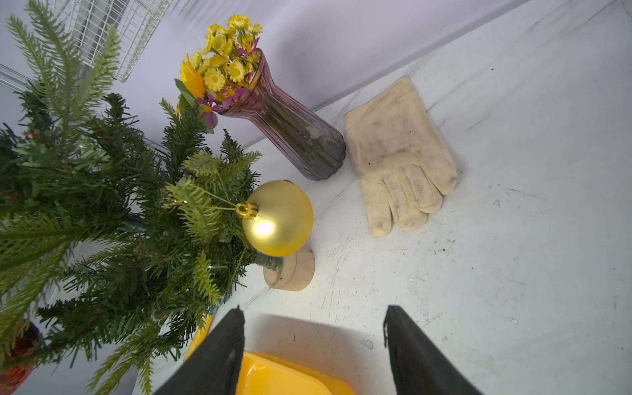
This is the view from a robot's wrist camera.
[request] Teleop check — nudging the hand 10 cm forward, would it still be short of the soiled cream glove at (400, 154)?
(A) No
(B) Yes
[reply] (B)
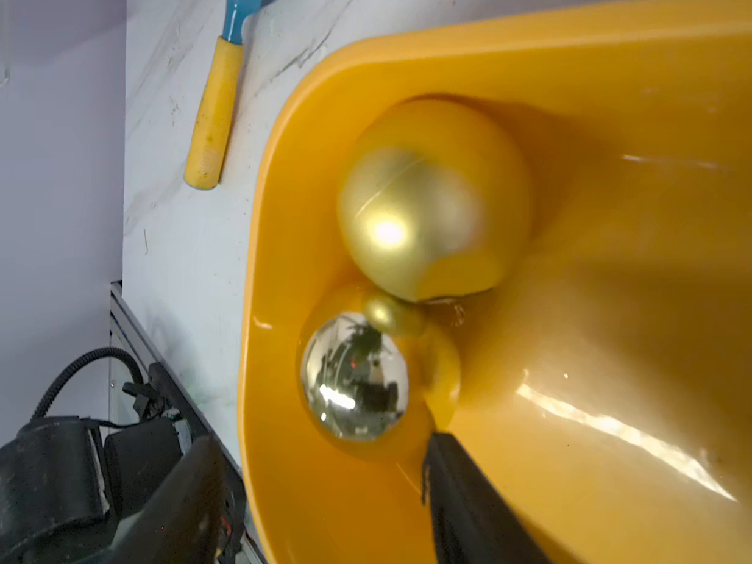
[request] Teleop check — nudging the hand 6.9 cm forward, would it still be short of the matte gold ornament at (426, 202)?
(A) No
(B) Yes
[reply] (A)
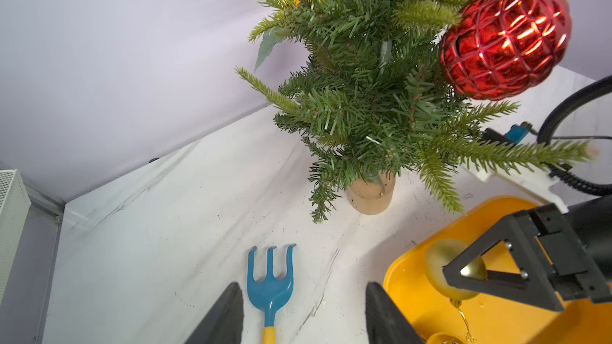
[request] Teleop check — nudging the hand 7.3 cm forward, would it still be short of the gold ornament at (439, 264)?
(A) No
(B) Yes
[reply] (B)
